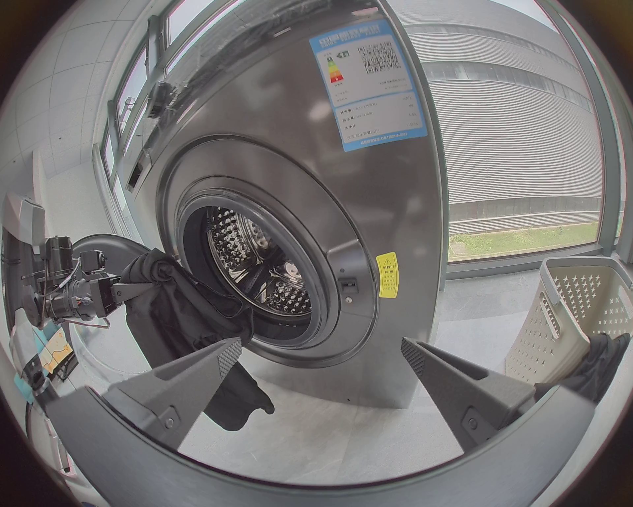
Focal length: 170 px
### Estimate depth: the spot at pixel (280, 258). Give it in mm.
It's roughly 615 mm from the lens.

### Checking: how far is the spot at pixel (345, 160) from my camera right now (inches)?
It's 5.1 in away.

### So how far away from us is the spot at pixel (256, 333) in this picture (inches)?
Somewhere near 13.9 in.

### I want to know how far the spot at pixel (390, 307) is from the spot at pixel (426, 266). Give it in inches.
Around 2.5 in.

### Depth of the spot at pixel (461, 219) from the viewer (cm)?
65.0 cm from the camera.

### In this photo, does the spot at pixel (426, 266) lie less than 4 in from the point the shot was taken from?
no

